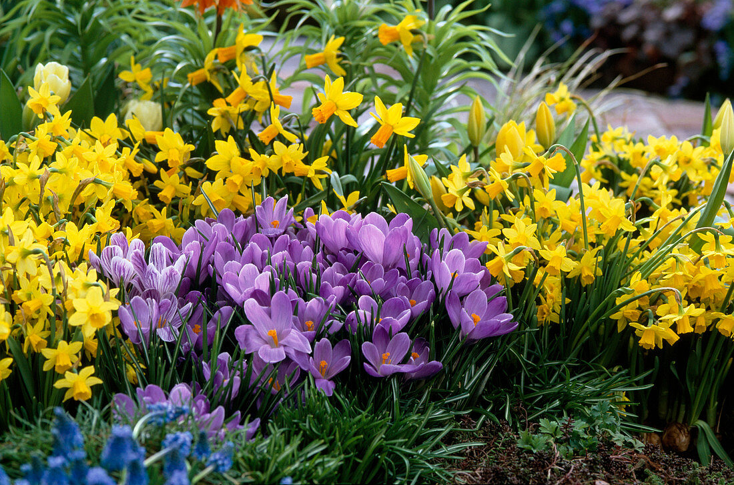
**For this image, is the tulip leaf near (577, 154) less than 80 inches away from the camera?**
Yep

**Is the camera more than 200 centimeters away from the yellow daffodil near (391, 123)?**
Nope

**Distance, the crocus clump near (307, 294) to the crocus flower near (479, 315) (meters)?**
Looks like 0.164 meters.

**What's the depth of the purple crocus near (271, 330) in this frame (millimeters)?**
I'd say 853 millimeters.

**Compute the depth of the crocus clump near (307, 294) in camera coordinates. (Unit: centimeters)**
Maybe 92.0 centimeters.

